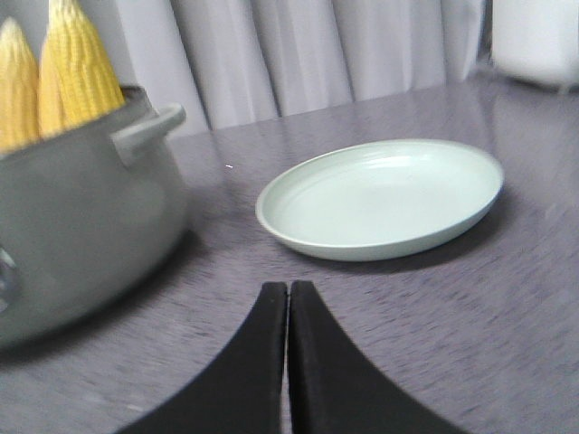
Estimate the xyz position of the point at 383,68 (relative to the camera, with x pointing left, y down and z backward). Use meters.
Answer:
(-0.154, -0.223, -0.738)

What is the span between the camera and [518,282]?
274 millimetres

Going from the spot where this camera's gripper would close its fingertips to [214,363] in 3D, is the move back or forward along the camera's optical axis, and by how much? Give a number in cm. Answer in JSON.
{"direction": "back", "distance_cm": 4.2}

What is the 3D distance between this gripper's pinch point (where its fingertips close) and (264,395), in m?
0.054

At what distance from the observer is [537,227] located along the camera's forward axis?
0.321m

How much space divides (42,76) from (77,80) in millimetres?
79

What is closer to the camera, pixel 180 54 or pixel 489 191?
pixel 489 191

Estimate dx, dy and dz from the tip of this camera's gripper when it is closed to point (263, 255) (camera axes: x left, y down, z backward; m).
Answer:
(0.021, 0.012, -0.245)

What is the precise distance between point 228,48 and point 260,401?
2.387 feet

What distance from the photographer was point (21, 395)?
0.279 m

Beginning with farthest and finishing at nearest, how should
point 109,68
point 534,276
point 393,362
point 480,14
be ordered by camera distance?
point 480,14 > point 109,68 > point 534,276 > point 393,362

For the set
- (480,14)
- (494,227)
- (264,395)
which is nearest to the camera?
(264,395)

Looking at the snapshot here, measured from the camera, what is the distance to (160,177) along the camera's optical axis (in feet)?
1.182

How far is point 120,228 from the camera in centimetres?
32.1

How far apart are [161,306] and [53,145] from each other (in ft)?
0.442

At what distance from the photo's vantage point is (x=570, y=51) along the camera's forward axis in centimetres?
52.3

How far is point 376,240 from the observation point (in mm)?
338

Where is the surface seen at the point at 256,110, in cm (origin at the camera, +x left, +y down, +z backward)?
(5.6, -15.9, -76.2)

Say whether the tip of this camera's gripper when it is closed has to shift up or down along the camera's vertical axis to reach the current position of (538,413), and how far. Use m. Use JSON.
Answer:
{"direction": "down", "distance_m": 0.062}

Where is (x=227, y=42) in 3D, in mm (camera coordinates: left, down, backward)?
(99, -260, -724)

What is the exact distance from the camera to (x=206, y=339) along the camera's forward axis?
11.34 inches

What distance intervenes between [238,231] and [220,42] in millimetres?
432

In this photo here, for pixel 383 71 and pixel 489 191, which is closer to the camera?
pixel 489 191

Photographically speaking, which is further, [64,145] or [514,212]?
[514,212]

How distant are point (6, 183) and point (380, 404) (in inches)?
11.03

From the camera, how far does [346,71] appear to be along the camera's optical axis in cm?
73.9

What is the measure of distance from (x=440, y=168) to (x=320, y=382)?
36.2 cm
